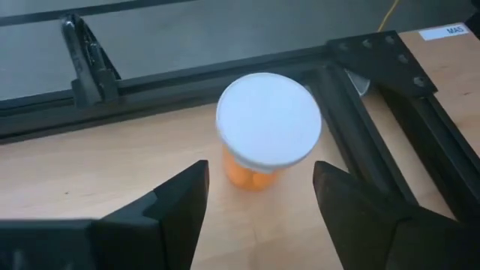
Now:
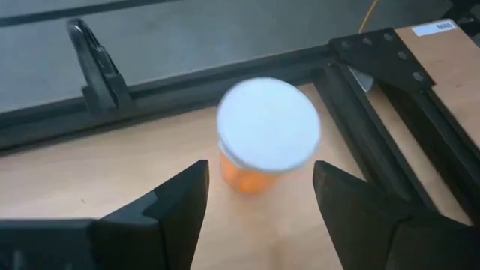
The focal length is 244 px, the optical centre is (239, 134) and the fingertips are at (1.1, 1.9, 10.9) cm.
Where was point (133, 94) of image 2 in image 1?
[123, 89]
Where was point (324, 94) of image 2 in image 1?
[318, 96]
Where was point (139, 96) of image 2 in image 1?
[128, 91]
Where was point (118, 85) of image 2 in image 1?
[107, 80]
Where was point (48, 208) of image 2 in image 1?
[34, 198]
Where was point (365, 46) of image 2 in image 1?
[364, 49]
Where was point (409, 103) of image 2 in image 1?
[408, 109]
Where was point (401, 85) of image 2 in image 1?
[401, 90]
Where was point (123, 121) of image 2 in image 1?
[114, 116]
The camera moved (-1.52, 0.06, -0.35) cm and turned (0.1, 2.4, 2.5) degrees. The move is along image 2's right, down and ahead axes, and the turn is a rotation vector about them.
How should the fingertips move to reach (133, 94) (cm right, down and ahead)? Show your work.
Same point in image 1: (123, 89)
Lens distortion: small
Corrected for the turn = (123, 89) rotated by (-0.1, -2.4, -2.5) degrees = (108, 94)
Shift in x = 108 − 133 = -25 px
Pixels from centre = 108 − 239 = -131 px
Depth = (focal length × move right − pixels from centre × move ahead) ÷ shift = (244 × (-1.52) − (-131) × (-0.35)) ÷ (-25) = (-370.88 − 45.85) ÷ (-25) = -416.73 ÷ (-25) = 16.7 cm
Right of the camera = (x − centre x) × depth ÷ focal length = (133 − 239) × 16.7 ÷ 244 = -7.3 cm
Down from the camera = (y − centre y) × depth ÷ focal length = (94 − 134) × 16.7 ÷ 244 = -2.7 cm
From the fingertips = (right, down, depth) − fingertips = (-7.3, -2.7, 16.7) − (1.1, 1.9, 10.9) = (-8.4, -4.6, 5.8) cm
If I closed now, would that point be between the fingertips? no
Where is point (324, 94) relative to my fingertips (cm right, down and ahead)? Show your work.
Same point in image 1: (318, 96)
Lens distortion: small
Corrected for the turn = (318, 96) rotated by (-0.1, -2.4, -2.5) degrees = (305, 94)
Shift in x = 305 − 324 = -19 px
Pixels from centre = 305 − 239 = 66 px
Depth = (focal length × move right − pixels from centre × move ahead) ÷ shift = (244 × (-1.52) − 66 × (-0.35)) ÷ (-19) = (-370.88 − (-23.1)) ÷ (-19) = -347.78 ÷ (-19) = 18.3 cm
Right of the camera = (x − centre x) × depth ÷ focal length = (324 − 239) × 18.3 ÷ 244 = 6.4 cm
Down from the camera = (y − centre y) × depth ÷ focal length = (94 − 134) × 18.3 ÷ 244 = -3.0 cm
From the fingertips = (right, down, depth) − fingertips = (6.4, -3.0, 18.3) − (1.1, 1.9, 10.9) = (5.3, -4.9, 7.4) cm
If I closed now, would that point be between the fingertips? no
